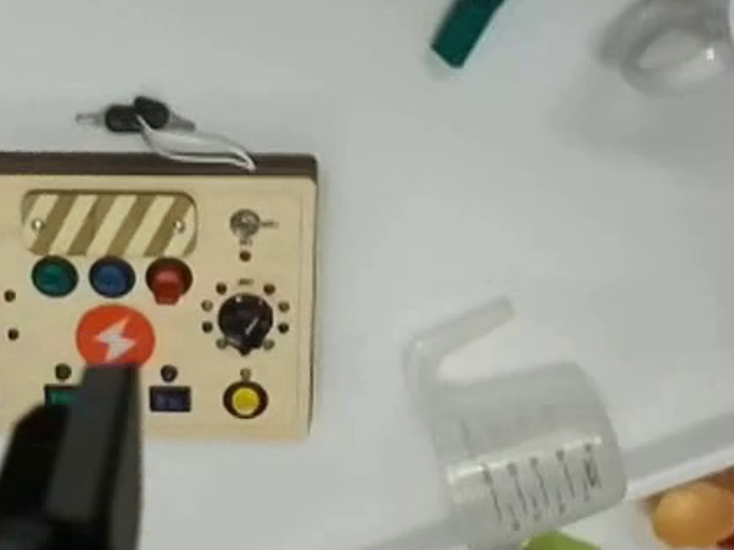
camera depth of the surface at (601, 379) - 70.3 cm
front-most of the surface at (673, 354), the surface at (20, 67) - the surface at (20, 67)
the surface at (528, 494) camera distance - 64.2 cm
